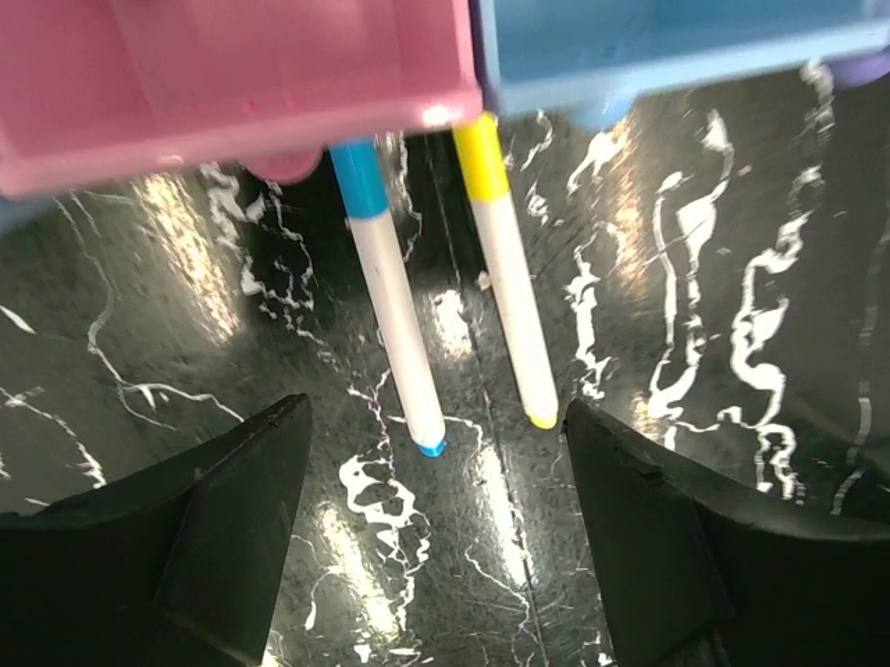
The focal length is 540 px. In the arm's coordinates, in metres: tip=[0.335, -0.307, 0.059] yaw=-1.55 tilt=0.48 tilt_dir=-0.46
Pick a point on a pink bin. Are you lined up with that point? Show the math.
Pink bin: pixel (118, 89)
Going straight down, the gripper lands at: (413, 345)
Gap right in the picture ≈ -0.070 m
Gap up in the picture ≈ 0.079 m
Picture right, in the arm's axes = (cos(yaw), sin(yaw)) = (cos(-1.55), sin(-1.55)) = (0.021, -1.000)
Picture up, in the arm's axes = (-sin(yaw), cos(yaw)) = (1.000, 0.021)
Move = gap right * picture right + gap up * picture up = -0.070 * (0.021, -1.000) + 0.079 * (1.000, 0.021) = (0.078, 0.072) m
New position = tip + move = (0.335, -0.307) + (0.078, 0.072) = (0.413, -0.235) m
Length of the move = sqrt(0.078^2 + 0.072^2) = 0.106 m
Lined up (within 0.02 m)? 0.106 >= 0.02, so no
